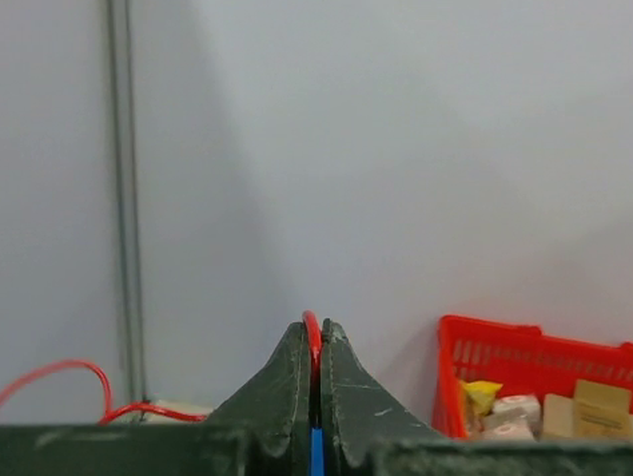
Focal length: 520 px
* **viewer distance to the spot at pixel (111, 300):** 77.2 centimeters
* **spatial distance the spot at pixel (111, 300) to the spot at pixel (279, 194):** 29.8 centimeters
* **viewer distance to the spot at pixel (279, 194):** 74.5 centimeters
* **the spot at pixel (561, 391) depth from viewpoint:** 81.8 centimeters
